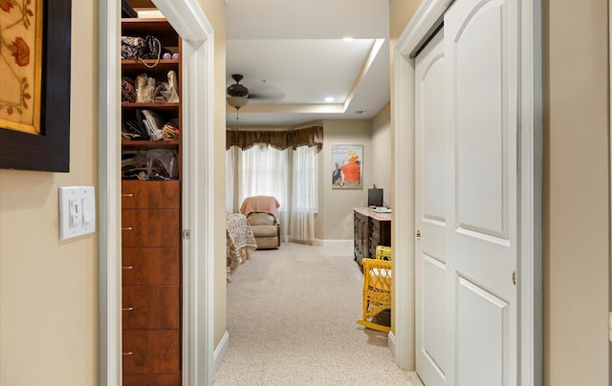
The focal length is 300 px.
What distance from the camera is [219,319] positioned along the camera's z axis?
2.00m

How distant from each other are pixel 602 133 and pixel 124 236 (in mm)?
2077

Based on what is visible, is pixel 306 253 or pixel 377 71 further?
pixel 306 253

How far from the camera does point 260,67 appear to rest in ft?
13.2

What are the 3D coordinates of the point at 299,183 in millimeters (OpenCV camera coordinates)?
(-138, -202, 6578)

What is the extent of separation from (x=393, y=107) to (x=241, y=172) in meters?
5.18

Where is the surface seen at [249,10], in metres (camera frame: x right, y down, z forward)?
(-0.44, -1.40, 2.28)

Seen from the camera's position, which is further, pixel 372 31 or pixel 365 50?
pixel 365 50

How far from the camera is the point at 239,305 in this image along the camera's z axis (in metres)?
3.00

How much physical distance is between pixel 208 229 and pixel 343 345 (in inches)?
53.0

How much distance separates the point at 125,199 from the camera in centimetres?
174

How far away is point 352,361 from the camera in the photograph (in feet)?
6.61

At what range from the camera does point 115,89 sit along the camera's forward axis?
818 mm

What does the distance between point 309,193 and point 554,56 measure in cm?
570

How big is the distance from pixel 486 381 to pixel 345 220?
513cm

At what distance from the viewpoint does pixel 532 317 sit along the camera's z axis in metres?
0.86

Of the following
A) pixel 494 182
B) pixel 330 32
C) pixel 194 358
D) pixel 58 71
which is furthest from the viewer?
pixel 330 32

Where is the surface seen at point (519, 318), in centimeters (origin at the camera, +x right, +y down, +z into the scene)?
(66, 39, 91)

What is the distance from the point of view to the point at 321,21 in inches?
96.0

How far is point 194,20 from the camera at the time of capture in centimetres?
155

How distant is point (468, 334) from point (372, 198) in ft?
13.2

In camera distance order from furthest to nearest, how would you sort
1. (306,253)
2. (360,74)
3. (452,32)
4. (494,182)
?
(306,253) → (360,74) → (452,32) → (494,182)

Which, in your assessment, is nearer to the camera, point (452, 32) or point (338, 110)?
point (452, 32)
